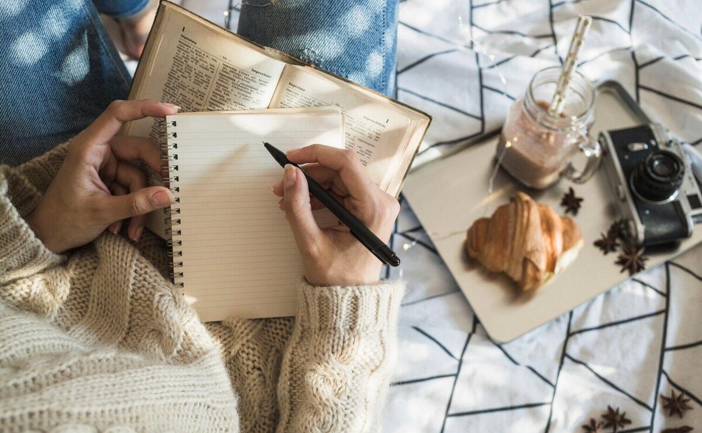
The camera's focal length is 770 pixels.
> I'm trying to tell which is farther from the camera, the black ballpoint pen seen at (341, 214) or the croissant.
The croissant.
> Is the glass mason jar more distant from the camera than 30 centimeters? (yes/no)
Yes.
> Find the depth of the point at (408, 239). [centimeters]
89.0 centimeters.
